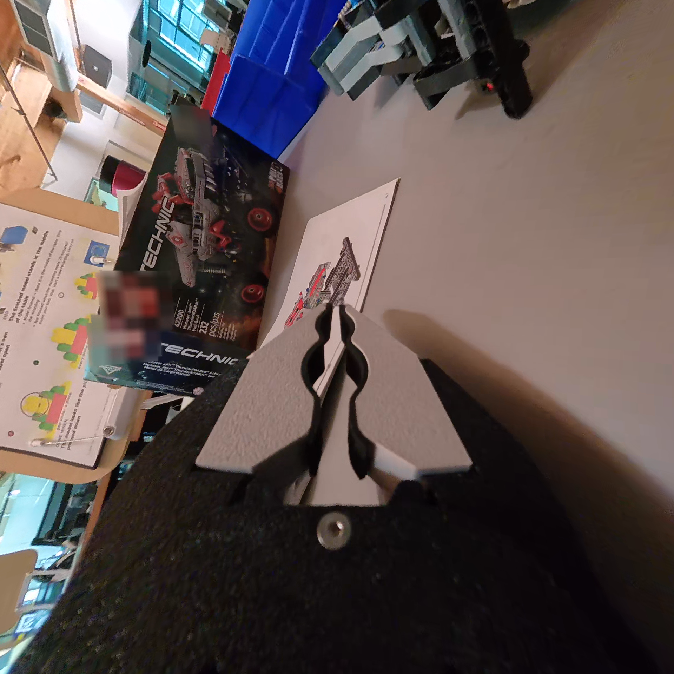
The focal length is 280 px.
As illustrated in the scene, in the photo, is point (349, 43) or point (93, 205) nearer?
point (349, 43)

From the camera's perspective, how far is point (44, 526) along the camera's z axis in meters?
1.71

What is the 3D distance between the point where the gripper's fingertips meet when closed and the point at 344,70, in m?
0.17

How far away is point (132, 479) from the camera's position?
0.06 meters

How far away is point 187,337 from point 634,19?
329 millimetres

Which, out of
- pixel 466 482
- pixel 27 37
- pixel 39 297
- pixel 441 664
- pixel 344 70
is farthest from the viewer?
pixel 27 37

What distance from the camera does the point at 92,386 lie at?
1.148 feet

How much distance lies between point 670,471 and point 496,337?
55 mm

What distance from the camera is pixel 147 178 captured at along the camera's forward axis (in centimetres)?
28.0

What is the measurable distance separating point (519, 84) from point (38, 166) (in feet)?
24.05

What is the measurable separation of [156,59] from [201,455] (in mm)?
7351

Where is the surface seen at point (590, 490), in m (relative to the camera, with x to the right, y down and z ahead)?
(0.070, 0.042, 0.078)

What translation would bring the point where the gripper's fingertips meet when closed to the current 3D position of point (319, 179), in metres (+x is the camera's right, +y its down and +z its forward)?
(-0.019, -0.152, 0.145)

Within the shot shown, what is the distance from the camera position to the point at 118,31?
455.5 centimetres

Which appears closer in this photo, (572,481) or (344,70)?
(572,481)

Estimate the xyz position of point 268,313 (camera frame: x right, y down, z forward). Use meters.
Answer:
(-0.078, -0.027, 0.318)

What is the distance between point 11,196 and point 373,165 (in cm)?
46.3

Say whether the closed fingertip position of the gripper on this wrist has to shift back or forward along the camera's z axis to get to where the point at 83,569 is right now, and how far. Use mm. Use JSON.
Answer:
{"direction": "back", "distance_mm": 104}

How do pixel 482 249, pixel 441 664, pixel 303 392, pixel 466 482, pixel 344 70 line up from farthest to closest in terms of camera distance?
pixel 344 70 → pixel 482 249 → pixel 303 392 → pixel 466 482 → pixel 441 664

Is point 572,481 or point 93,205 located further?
point 93,205

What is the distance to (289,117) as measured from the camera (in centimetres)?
38.1

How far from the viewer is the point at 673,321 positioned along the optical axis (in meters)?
0.07

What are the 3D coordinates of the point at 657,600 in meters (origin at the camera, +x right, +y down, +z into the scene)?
(0.073, 0.060, 0.065)

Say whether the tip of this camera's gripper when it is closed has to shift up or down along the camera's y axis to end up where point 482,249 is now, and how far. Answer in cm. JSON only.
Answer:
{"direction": "up", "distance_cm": 2.4}

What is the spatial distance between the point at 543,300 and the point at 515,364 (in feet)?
0.08

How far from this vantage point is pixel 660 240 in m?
0.08

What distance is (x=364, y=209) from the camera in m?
0.21
